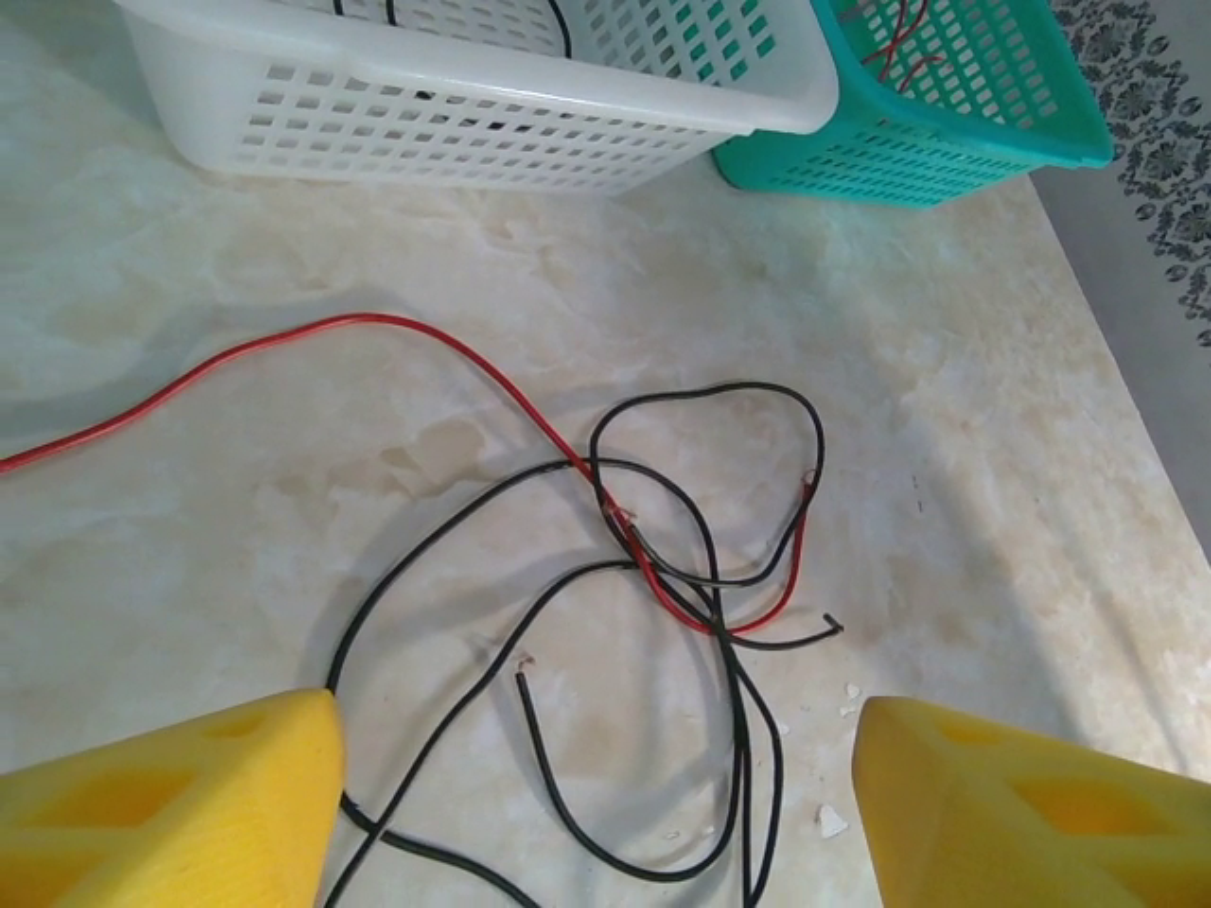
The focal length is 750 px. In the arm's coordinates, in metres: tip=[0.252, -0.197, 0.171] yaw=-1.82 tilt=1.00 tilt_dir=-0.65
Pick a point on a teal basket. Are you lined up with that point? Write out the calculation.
Teal basket: pixel (943, 133)
Where the gripper would land if lowered vertically: (314, 767)
Error right in the picture ≈ 0.205 m
Error up in the picture ≈ 0.266 m
Picture right, in the arm's axes = (cos(yaw), sin(yaw)) = (cos(-1.82), sin(-1.82)) = (-0.247, -0.969)
Picture up, in the arm's axes = (-sin(yaw), cos(yaw)) = (0.969, -0.247)
Move = error right × picture right + error up × picture up = 0.205 × (-0.247, -0.969) + 0.266 × (0.969, -0.247) = (0.207, -0.264) m
Target = tip + move = (0.252, -0.197) + (0.207, -0.264) = (0.459, -0.461) m
Distance to move = √(0.207² + (-0.264)²) = 0.335 m
Lined up (within 0.02 m)? 0.335 ≥ 0.02, so no
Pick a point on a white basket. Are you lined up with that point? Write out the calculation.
White basket: pixel (360, 114)
Where the gripper would land if lowered vertically: (314, 767)
Error right in the picture ≈ -0.031 m, ignoring height (the point only appears right of the landing spot because of the viewpoint)
Error up in the picture ≈ 0.181 m
Picture right, in the arm's axes = (cos(yaw), sin(yaw)) = (cos(-1.82), sin(-1.82)) = (-0.247, -0.969)
Picture up, in the arm's axes = (-sin(yaw), cos(yaw)) = (0.969, -0.247)
Move = error right × picture right + error up × picture up = -0.031 × (-0.247, -0.969) + 0.181 × (0.969, -0.247) = (0.183, -0.015) m
Target = tip + move = (0.252, -0.197) + (0.183, -0.015) = (0.435, -0.212) m
Distance to move = √(0.183² + (-0.015)²) = 0.184 m
Lined up (within 0.02 m)? 0.184 ≥ 0.02, so no
